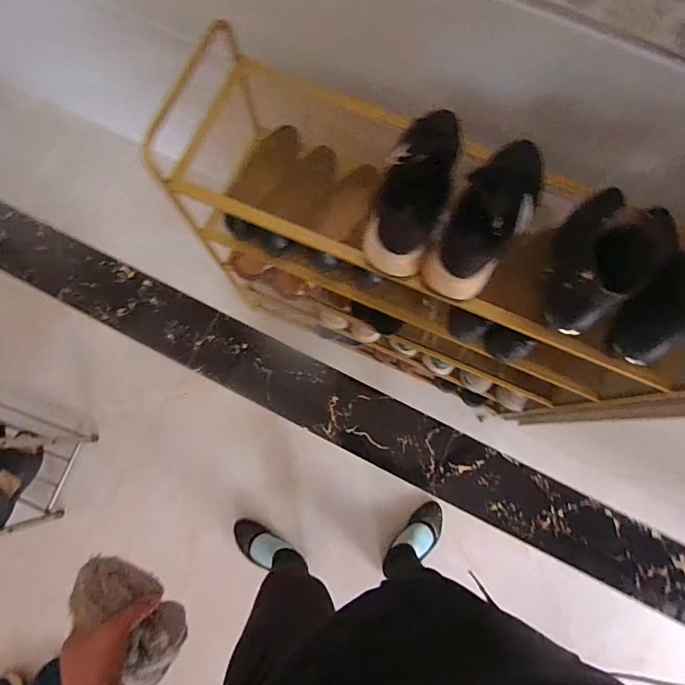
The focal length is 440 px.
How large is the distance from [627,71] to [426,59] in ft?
1.109

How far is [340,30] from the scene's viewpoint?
0.761 meters

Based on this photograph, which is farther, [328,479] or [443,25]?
[328,479]

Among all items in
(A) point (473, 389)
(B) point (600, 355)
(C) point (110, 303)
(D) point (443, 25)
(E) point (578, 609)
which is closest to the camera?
(B) point (600, 355)

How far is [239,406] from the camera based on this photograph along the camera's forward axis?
49.14 inches

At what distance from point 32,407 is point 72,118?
3.162 feet

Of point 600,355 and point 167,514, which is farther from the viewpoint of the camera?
point 167,514

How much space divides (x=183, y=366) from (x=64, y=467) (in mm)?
386

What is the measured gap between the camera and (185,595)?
112.6 cm

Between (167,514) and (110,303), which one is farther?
(110,303)

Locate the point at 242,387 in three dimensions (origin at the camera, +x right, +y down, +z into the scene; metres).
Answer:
(-0.284, 0.127, 1.258)

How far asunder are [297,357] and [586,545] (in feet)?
3.032

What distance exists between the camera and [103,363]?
1235mm

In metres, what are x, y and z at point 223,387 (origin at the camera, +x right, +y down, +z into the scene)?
(-0.337, 0.128, 1.258)

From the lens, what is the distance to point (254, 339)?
1276 mm

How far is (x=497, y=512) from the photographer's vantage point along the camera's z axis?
3.886ft

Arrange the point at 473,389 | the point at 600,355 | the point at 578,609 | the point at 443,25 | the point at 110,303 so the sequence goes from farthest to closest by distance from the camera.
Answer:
the point at 110,303 > the point at 578,609 > the point at 473,389 > the point at 443,25 > the point at 600,355

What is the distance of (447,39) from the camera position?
707mm

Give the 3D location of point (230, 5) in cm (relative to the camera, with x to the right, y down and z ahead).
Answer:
(-19.3, -58.3, 75.1)

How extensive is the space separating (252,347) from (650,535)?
116.8 centimetres

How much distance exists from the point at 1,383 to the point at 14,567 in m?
0.469

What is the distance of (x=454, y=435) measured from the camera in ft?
4.006

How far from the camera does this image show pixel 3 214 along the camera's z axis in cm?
129.5
